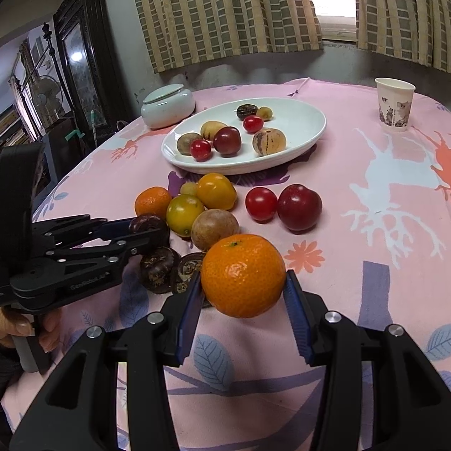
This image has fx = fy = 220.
- Pick the nearer of the red tomato seen at column 261, row 202 and the mandarin seen at column 243, row 271.
- the mandarin
- Width across the mandarin seen at column 243, row 271, please. Answer in centimetres.
- roughly 4.2 cm
